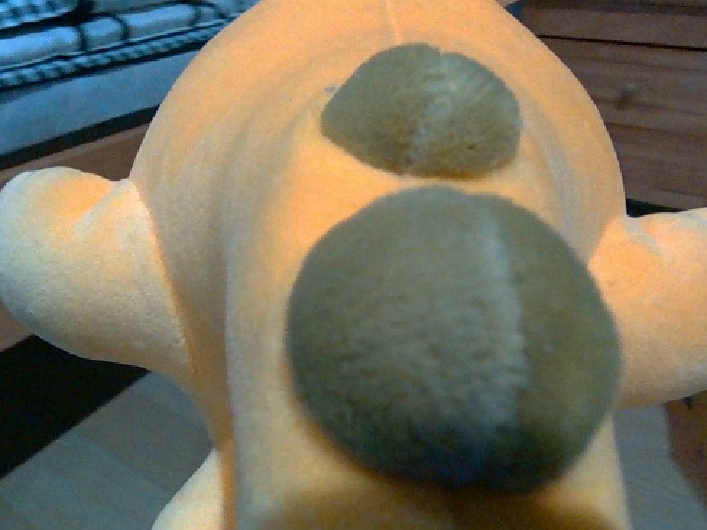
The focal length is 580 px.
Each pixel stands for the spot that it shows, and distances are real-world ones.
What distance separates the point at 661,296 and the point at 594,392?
0.07 meters

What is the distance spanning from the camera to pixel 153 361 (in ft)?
0.38

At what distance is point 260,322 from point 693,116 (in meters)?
1.33

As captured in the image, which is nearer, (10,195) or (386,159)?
(386,159)

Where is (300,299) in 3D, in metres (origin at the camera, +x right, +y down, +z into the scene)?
(-0.005, 0.003, 0.056)

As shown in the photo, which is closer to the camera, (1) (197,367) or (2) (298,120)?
(2) (298,120)

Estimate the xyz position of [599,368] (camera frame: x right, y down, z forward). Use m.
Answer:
(0.022, 0.009, 0.051)

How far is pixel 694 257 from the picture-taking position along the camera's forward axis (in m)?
0.12

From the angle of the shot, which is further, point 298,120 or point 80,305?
point 80,305

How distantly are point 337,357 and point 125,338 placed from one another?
0.08 metres

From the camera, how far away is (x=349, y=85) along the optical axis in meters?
0.07

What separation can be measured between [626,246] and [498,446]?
0.281 feet

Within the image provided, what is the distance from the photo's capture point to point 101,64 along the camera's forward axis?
64.9 centimetres

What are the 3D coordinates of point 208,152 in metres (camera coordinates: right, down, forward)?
(-0.026, -0.020, 0.103)

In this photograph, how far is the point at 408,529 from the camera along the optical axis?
0.05 meters

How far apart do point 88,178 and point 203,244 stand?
44mm

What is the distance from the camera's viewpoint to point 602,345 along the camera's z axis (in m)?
0.05

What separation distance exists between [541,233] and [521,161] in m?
0.02

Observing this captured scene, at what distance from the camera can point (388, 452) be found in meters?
0.05

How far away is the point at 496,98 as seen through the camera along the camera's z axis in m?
0.06

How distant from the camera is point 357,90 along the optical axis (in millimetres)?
66
